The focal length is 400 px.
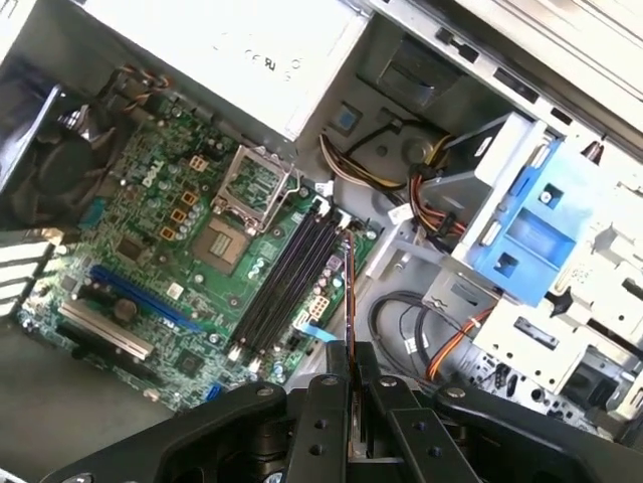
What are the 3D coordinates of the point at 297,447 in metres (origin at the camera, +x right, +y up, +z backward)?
(-0.005, -0.041, -0.081)

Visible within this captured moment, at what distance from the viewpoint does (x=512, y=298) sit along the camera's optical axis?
8.77 inches

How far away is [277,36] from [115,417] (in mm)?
319

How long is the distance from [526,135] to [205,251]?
0.268 meters

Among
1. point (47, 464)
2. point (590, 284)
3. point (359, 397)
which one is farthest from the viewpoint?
point (47, 464)

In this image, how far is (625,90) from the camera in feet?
0.664

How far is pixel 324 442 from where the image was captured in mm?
83

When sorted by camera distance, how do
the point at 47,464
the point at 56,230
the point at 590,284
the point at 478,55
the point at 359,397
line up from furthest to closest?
the point at 56,230 → the point at 47,464 → the point at 590,284 → the point at 478,55 → the point at 359,397

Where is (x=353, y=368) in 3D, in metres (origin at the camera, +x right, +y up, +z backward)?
(0.012, -0.046, -0.150)

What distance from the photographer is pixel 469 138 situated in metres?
0.268

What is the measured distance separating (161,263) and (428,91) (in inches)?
10.63

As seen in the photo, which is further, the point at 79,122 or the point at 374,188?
the point at 374,188

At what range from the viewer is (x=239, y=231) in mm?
357

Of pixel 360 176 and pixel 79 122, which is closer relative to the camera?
pixel 79 122

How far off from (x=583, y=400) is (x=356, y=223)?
0.210m

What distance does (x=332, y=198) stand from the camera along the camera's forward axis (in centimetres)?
35.6

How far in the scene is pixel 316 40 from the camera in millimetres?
210

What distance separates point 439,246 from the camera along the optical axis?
35.5cm

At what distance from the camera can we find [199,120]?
350mm

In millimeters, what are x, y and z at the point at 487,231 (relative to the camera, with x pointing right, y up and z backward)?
(91, 8, -219)

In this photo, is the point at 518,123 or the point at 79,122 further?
the point at 79,122

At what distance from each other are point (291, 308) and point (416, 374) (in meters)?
0.138

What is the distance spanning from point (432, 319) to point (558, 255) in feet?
0.595
